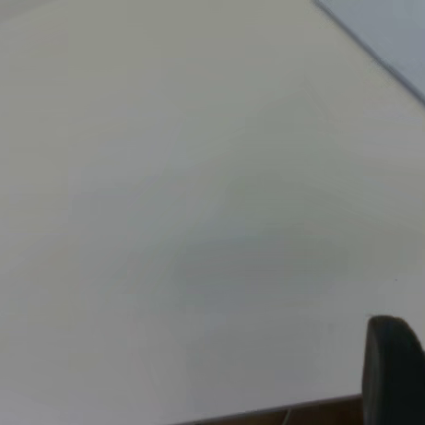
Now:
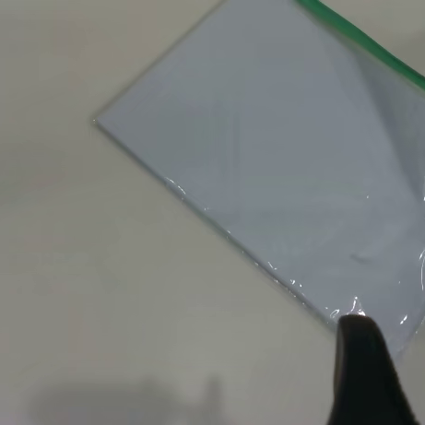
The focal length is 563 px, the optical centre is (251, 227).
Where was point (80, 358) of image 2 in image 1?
[270, 142]
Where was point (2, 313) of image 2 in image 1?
[223, 106]
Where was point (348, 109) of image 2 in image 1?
out of view
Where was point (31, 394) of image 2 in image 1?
[233, 157]
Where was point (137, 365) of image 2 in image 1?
[310, 154]
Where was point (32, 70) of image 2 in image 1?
out of view
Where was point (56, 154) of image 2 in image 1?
[279, 15]
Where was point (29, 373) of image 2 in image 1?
[234, 145]
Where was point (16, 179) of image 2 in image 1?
[249, 28]
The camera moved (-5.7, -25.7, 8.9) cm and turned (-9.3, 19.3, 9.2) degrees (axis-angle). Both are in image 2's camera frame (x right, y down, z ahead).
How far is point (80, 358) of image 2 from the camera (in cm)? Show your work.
Same point in image 1: (270, 142)
Lens distortion: small
With the camera's turn undone = (270, 142) rotated by (9.3, -19.3, -9.2) degrees = (49, 52)
Disparity in y = 52 - 358 = -306 px
Pixels from centre = 52 - 227 = -175 px
Depth = (focal length * move down - pixels from centre * move ahead) / disparity = (563 * (-25.7) - (-175) * 8.9) / (-306) = (-14469.1 - (-1557.5)) / (-306) = -12911.6 / (-306) = 42.2 cm
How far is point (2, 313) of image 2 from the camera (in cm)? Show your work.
Same point in image 1: (223, 106)
Lens distortion: small
With the camera's turn undone = (223, 106) rotated by (9.3, -19.3, -9.2) degrees = (-16, 14)
Disparity in y = 14 - 313 = -299 px
Pixels from centre = 14 - 227 = -213 px
Depth = (focal length * move down - pixels from centre * move ahead) / disparity = (563 * (-25.7) - (-213) * 8.9) / (-299) = (-14469.1 - (-1895.7)) / (-299) = -12573.4 / (-299) = 42.1 cm
